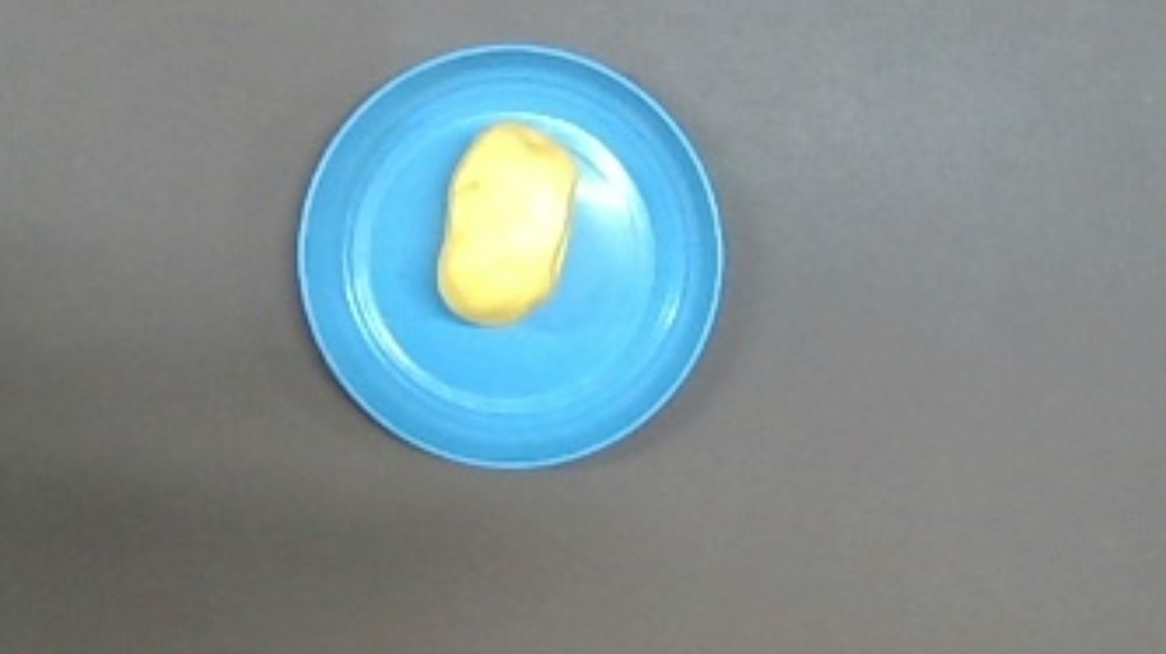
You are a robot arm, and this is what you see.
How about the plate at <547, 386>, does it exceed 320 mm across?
no

